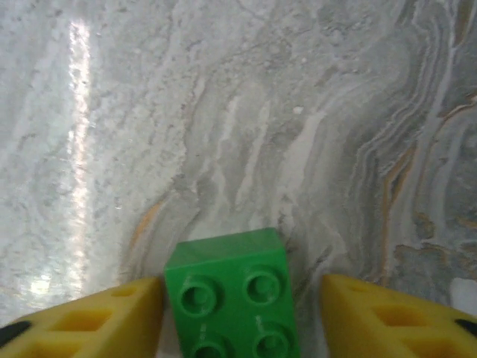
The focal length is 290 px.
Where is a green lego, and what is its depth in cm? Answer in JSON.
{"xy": [227, 283], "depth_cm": 7.3}
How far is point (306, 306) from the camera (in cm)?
9.7
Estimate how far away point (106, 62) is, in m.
0.085
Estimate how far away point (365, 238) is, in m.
0.095
